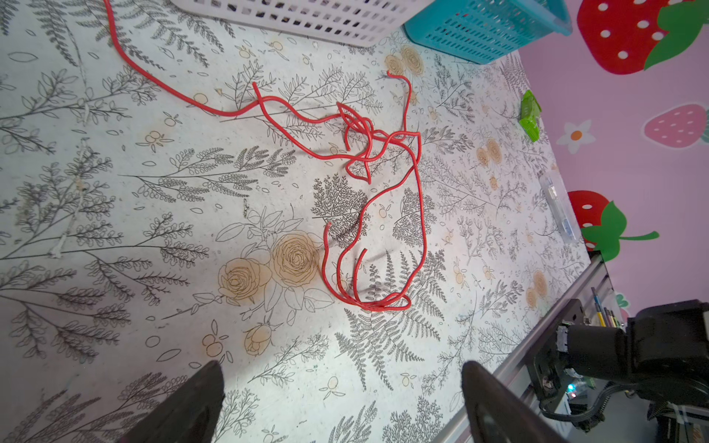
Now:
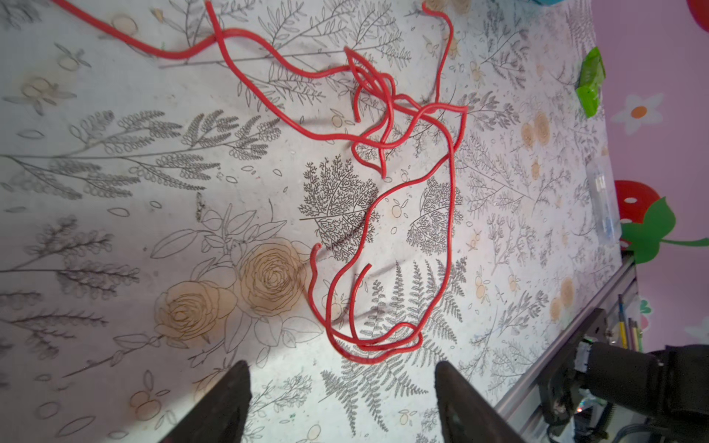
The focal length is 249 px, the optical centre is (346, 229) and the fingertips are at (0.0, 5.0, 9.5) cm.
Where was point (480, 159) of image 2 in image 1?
[445, 175]
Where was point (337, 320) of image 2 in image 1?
[345, 293]
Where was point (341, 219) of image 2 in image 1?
[342, 218]
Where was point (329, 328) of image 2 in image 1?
[339, 297]
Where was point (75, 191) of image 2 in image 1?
[172, 197]
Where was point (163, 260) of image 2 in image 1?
[223, 243]
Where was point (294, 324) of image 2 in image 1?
[313, 294]
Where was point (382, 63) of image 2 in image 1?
[362, 111]
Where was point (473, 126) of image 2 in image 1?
[436, 151]
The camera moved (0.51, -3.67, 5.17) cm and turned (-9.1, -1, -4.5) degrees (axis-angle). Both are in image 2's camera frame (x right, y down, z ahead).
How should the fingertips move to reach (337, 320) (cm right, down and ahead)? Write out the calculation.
In image 1: (345, 293)
Lens distortion: small
With the camera's turn undone = (345, 293) rotated by (9.1, 1, 4.5) degrees = (346, 252)
Disparity in y = 252 - 320 = -68 px
Pixels from centre = 252 - 229 = 23 px
Depth = (focal length * move down - pixels from centre * move ahead) / disparity = (249 * (-3.67) - 23 * 5.17) / (-68) = (-913.83 - 118.91) / (-68) = -1032.74 / (-68) = 15.2 cm
Right of the camera: about -0.5 cm
Down from the camera: about 5.2 cm
From the fingertips = (right, down, depth) - fingertips = (-0.5, 5.2, 15.2) - (0.0, 5.0, 9.5) = (-0.5, 0.2, 5.7) cm
Between the fingers? no
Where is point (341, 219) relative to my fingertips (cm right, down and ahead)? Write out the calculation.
In image 1: (342, 218)
Lens distortion: small
With the camera's turn undone = (342, 218) rotated by (9.1, 1, 4.5) degrees = (349, 178)
Disparity in y = 178 - 219 = -41 px
Pixels from centre = 178 - 229 = -51 px
Depth = (focal length * move down - pixels from centre * move ahead) / disparity = (249 * (-3.67) - (-51) * 5.17) / (-41) = (-913.83 - (-263.67)) / (-41) = -650.16 / (-41) = 15.9 cm
Right of the camera = (x - centre x) * depth / focal length = (341 - 346) * 15.9 / 249 = -0.3 cm
Down from the camera = (y - centre y) * depth / focal length = (219 - 229) * 15.9 / 249 = -0.6 cm
From the fingertips = (right, down, depth) - fingertips = (-0.3, -0.6, 15.9) - (0.0, 5.0, 9.5) = (-0.3, -5.6, 6.4) cm
Between the fingers? no
